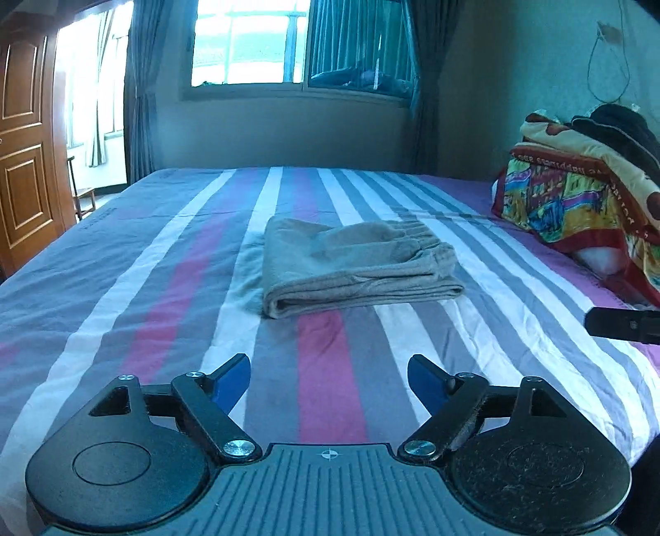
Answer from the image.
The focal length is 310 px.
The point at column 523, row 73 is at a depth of 52 in.
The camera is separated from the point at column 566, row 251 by 27 in.
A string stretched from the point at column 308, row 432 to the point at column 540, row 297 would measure 19 in.
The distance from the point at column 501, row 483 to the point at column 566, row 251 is 37 in.
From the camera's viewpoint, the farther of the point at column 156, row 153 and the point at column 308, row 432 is the point at column 156, row 153.
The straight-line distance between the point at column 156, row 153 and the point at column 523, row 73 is 96 in.
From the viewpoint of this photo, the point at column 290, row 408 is 11 in away.
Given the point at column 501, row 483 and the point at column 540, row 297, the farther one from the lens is the point at column 540, row 297.
